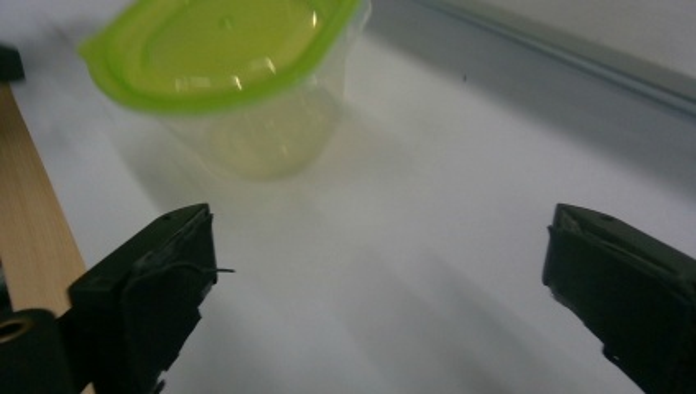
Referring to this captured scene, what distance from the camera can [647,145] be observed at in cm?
15.1

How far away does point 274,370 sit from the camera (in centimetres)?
12.7

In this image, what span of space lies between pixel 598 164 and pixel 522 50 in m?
0.080

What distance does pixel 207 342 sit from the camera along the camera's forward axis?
0.136 meters

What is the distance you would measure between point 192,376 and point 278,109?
0.136 m

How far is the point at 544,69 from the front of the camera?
18.3 cm

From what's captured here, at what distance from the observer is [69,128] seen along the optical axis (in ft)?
0.705

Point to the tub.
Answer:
[225,74]

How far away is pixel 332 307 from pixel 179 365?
61mm

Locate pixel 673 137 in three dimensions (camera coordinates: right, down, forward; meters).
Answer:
(0.139, -0.026, 0.151)

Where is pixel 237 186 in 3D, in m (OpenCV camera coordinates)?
(-0.053, -0.006, 0.174)

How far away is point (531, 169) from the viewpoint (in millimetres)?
153

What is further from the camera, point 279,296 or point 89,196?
point 89,196

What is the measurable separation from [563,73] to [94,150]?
258mm

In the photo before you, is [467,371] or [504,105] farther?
[504,105]

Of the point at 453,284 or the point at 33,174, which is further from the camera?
the point at 33,174

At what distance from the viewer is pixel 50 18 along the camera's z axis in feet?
0.957

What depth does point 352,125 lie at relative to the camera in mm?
184
